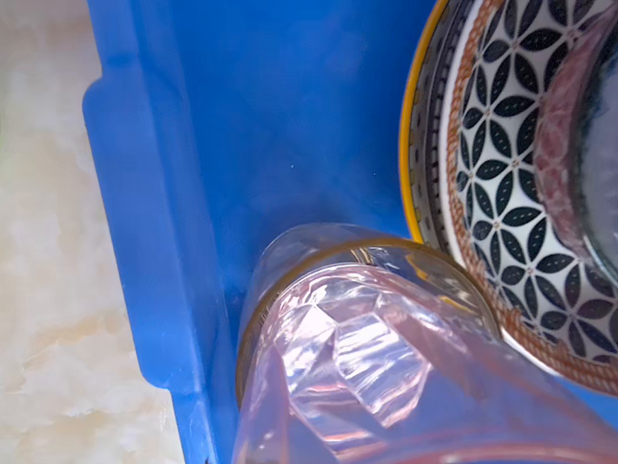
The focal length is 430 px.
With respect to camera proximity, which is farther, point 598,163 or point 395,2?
point 395,2

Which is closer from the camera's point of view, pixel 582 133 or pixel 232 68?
pixel 582 133

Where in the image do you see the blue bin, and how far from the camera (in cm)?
(136, 54), 11.3 cm

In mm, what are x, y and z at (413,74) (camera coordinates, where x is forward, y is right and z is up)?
(186, 39, 58)

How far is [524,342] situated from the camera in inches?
7.45

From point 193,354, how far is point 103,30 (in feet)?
0.299

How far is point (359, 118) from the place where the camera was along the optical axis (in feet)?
0.723

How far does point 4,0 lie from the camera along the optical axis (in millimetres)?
185

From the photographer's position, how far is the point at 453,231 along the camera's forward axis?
174mm

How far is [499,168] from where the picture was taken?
8.21 inches

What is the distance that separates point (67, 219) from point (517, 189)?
0.215 meters

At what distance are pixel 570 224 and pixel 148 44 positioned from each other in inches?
5.78

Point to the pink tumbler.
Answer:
(467,456)

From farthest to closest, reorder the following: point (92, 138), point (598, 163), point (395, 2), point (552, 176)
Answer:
point (395, 2) > point (552, 176) > point (598, 163) > point (92, 138)

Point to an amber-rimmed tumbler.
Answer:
[368, 249]

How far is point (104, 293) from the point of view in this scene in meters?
0.212

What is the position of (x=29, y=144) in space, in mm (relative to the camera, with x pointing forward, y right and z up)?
(195, -141, 42)

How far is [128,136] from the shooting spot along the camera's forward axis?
4.54 inches

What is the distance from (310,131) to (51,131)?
130 mm

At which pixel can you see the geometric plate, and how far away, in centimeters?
(500, 185), 20.9 centimeters

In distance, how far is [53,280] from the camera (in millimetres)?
206
